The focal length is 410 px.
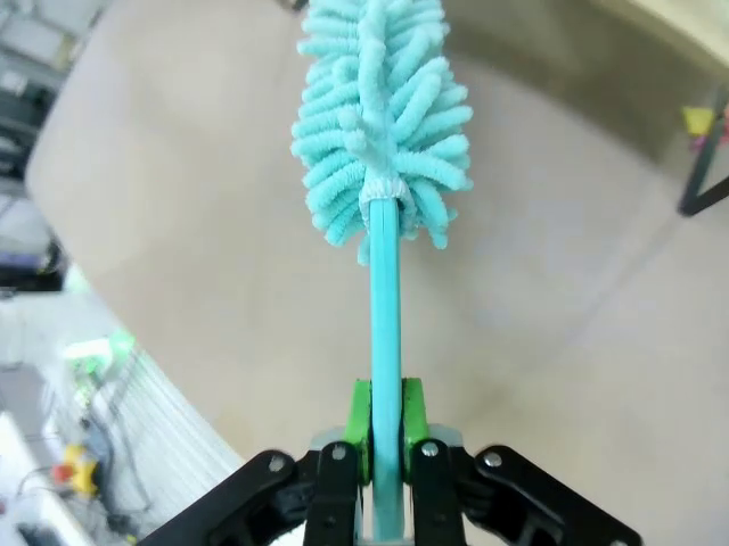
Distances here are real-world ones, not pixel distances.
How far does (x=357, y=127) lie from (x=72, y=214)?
0.514 meters

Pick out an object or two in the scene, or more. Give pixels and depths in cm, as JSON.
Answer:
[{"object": "duster", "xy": [382, 137], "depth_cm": 13.0}]

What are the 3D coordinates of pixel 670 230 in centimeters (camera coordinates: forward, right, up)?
(24.1, 22.6, 3.8)

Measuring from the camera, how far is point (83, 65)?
0.478 m

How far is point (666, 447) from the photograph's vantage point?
233 millimetres

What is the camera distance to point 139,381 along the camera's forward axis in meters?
0.585

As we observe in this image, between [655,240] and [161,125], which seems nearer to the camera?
[655,240]

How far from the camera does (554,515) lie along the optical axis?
2.96 inches

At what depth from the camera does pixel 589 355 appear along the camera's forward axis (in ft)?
0.852

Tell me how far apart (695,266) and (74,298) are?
2.622ft

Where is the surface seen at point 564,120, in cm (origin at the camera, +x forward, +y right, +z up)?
(26.9, 15.3, 12.3)

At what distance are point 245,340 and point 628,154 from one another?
35.1cm

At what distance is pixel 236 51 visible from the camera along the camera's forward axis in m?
0.371

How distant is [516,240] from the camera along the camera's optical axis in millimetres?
280

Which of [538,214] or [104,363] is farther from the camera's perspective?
[104,363]

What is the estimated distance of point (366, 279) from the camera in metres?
0.317

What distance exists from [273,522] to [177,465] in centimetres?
58.7

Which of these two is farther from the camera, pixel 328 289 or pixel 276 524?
pixel 328 289
